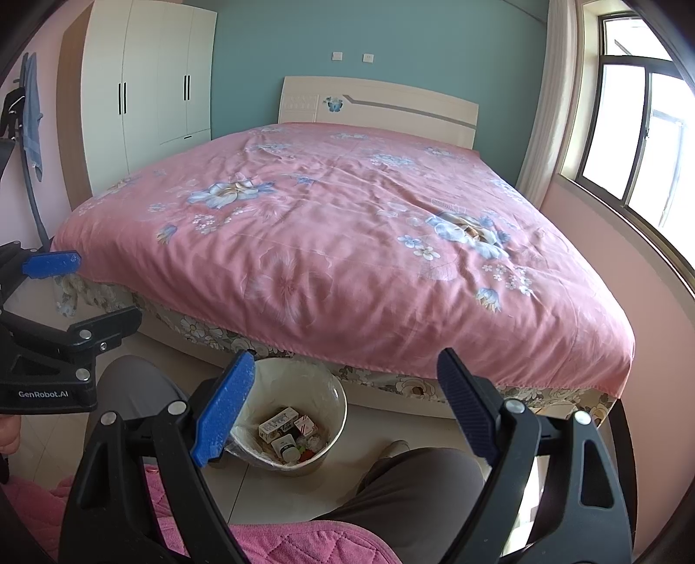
From where this photo was taken, how far away is the bed at column 348, row 243?
Answer: Around 469 mm.
Estimate the camera's range to the collected trash at column 289, row 430.
Answer: I'd say 654 mm.
distance from the bed at column 348, row 243 to the collected trash at column 289, row 430?
Answer: It comes to 539 mm.
